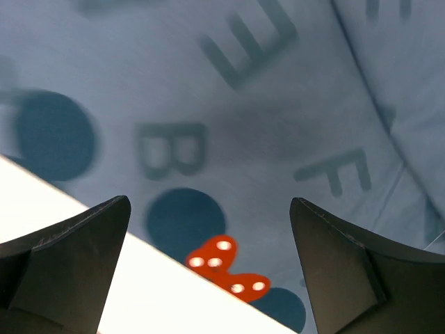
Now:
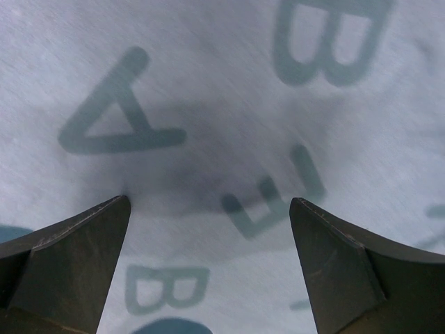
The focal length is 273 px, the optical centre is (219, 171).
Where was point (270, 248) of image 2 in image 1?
[240, 179]
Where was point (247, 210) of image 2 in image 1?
[211, 144]
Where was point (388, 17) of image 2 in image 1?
out of view
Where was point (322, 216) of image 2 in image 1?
on the gripper
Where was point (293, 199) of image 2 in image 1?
on the gripper
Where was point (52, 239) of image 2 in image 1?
on the gripper
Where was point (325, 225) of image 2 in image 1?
on the gripper
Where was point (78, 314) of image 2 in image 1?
on the gripper
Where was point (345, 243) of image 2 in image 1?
on the gripper
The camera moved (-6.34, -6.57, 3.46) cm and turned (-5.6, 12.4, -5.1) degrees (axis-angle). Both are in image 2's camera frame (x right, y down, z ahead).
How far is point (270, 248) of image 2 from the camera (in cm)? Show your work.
Same point in image 1: (240, 179)
Lens distortion: small
Corrected for the turn = (240, 179) rotated by (5.6, -12.4, 5.1) degrees = (181, 151)
Parallax in y = 151 - 248 = -97 px
Pixels from centre = 151 - 171 = -20 px
Depth = (focal length × move down - pixels from centre × move ahead) / parallax = (273 × (-6.57) - (-20) × 3.46) / (-97) = (-1793.61 - (-69.2)) / (-97) = -1724.41 / (-97) = 17.8 cm
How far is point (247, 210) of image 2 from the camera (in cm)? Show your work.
Same point in image 1: (211, 144)
Lens distortion: small
Corrected for the turn = (211, 144) rotated by (5.6, -12.4, 5.1) degrees = (154, 112)
Parallax in y = 112 - 210 = -98 px
Pixels from centre = 112 - 171 = -59 px
Depth = (focal length × move down - pixels from centre × move ahead) / parallax = (273 × (-6.57) - (-59) × 3.46) / (-98) = (-1793.61 - (-204.14)) / (-98) = -1589.47 / (-98) = 16.2 cm
